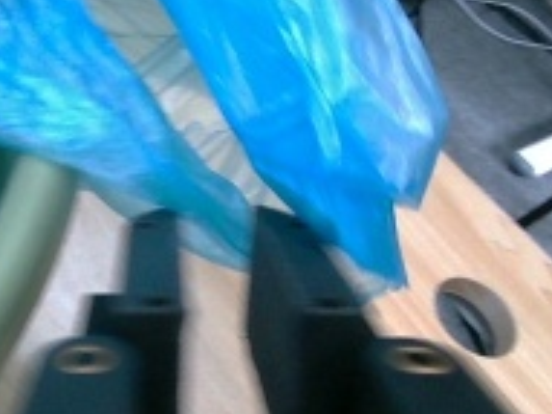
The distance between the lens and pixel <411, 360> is 7.2 cm.
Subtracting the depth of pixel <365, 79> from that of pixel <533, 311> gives 29.9 cm.
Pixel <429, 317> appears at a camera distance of 36.6 cm.
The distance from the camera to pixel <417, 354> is 7.3 cm.
